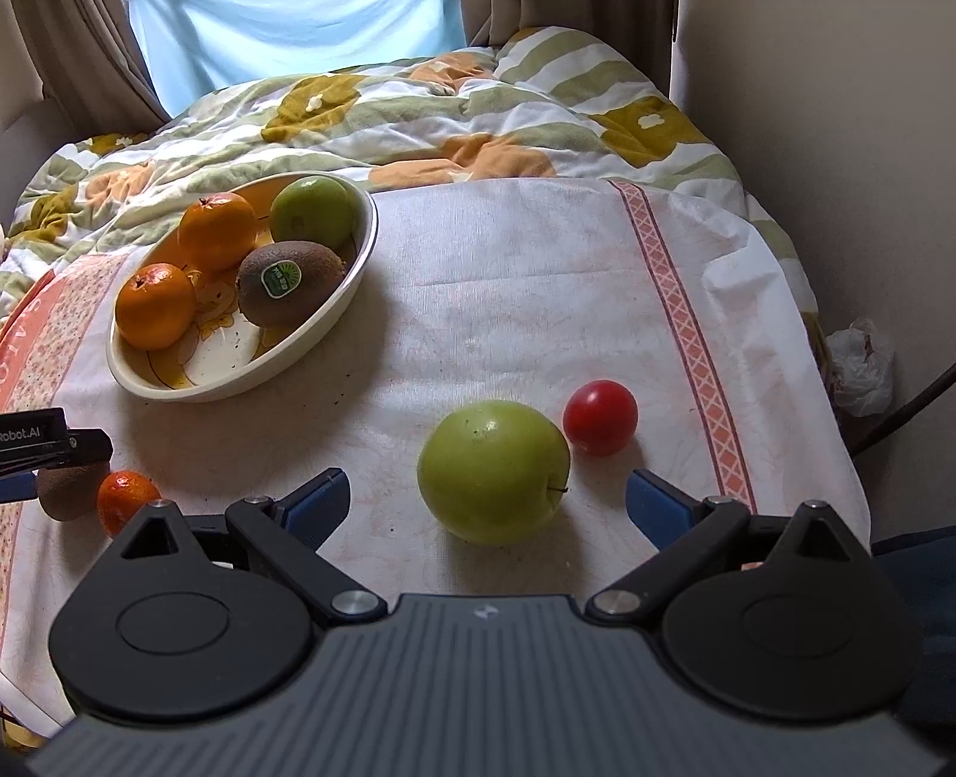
To close the gap between the brown kiwi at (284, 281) and the green apple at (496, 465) by moving only the brown kiwi, which way should the arm slide it in the image, right or left? right
To close the gap between the brown kiwi and the green apple by moving only the brown kiwi, which way should the arm slide it in the image, right or left? right
If the arm drove the camera straight at either of the green apple or the brown kiwi at the same speed, which would leave more time to stop before impact? the brown kiwi
